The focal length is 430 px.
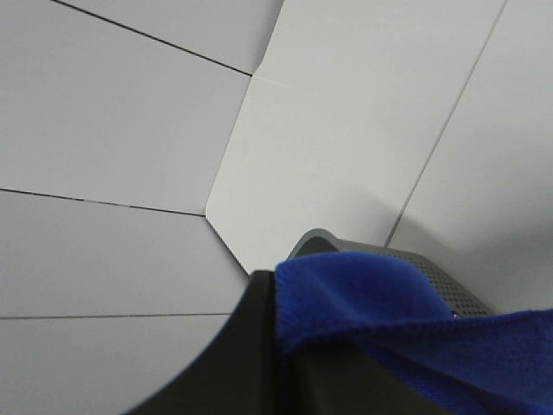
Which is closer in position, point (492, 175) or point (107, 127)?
point (492, 175)

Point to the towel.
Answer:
(363,294)

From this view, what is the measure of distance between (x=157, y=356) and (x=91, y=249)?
11.64 inches

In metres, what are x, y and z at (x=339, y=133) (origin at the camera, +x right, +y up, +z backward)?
(0.120, 0.102, -0.791)

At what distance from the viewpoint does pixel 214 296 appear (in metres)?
0.84

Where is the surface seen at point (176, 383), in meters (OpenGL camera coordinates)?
(-0.015, -0.031, -0.068)

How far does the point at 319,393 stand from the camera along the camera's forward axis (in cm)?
6.3

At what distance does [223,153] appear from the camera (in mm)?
1125

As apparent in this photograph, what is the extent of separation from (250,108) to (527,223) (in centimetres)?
71.2

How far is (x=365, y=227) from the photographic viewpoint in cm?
70.4

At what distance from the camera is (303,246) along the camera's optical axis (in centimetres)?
54.0

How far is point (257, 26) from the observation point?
1.03 m

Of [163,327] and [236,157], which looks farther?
[236,157]

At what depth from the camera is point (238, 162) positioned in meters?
1.08

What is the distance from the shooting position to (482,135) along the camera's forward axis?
568mm

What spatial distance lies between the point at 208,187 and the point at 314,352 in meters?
1.08

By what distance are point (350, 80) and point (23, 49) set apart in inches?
24.39

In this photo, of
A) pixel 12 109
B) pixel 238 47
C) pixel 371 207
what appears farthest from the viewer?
pixel 238 47
